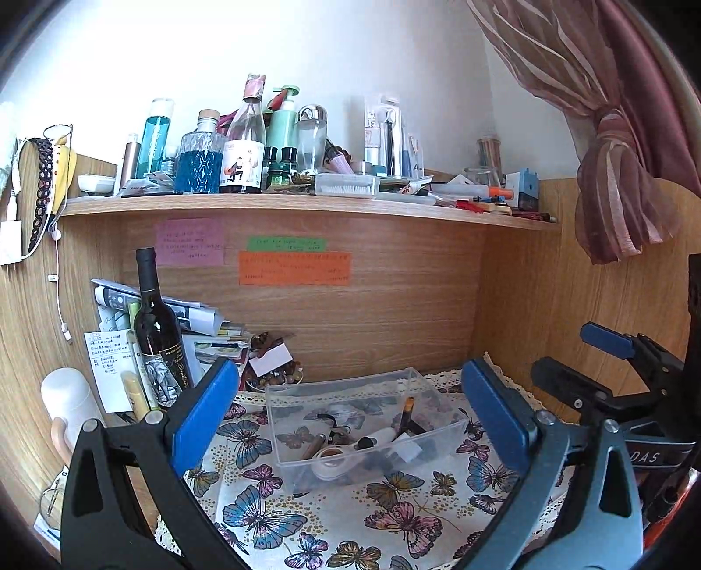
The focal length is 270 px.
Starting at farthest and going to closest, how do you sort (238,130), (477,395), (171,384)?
(171,384)
(238,130)
(477,395)

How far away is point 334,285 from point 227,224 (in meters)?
0.230

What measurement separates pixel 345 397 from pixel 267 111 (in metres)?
0.517

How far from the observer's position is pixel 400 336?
1.862 feet

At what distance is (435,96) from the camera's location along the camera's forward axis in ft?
1.595

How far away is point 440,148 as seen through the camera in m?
0.516

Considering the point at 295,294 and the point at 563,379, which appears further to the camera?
the point at 295,294

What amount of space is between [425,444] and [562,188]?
0.457 m

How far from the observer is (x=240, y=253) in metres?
0.458

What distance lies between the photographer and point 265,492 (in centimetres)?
24.6

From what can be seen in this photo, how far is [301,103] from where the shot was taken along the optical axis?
1.428ft

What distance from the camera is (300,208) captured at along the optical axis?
0.259 metres

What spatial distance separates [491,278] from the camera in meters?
0.544

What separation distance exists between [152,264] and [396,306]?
1.474 feet

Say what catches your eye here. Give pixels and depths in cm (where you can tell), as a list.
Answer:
- shelf [306,205]: 26.0 cm
- curtain [613,145]
- wine bottle [159,333]: 27.7 cm
- butterfly cloth [329,522]
- brown tube [315,446]
- clear bin [368,432]

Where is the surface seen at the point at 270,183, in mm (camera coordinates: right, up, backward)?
(-95, 119, -295)

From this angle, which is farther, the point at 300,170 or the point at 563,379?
the point at 300,170

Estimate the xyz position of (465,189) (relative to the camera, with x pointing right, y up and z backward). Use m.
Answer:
(0.163, 0.133, -0.341)
